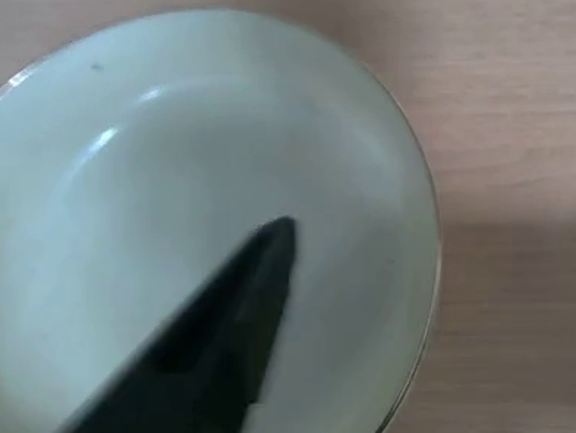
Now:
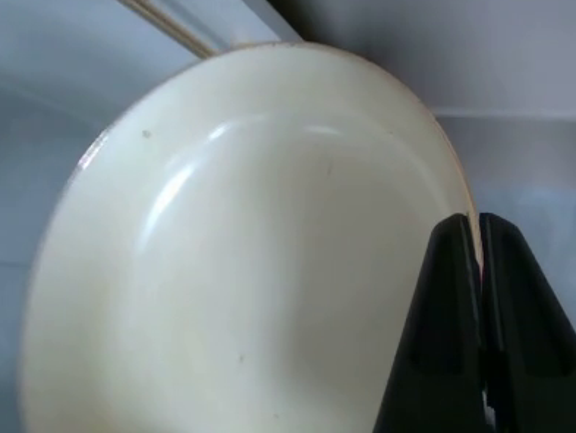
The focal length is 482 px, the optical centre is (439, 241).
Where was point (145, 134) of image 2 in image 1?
moved
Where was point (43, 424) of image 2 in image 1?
out of view
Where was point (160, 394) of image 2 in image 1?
out of view
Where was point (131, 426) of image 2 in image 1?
out of view
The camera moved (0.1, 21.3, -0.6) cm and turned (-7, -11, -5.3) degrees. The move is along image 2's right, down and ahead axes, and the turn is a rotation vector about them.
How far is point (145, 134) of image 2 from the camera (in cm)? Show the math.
Match in image 1: it moved, so can't triangulate
Depth ≈ 16.0 cm
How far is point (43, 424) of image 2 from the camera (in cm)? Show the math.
Match in image 1: out of view, so can't triangulate
Depth ≈ 13.5 cm
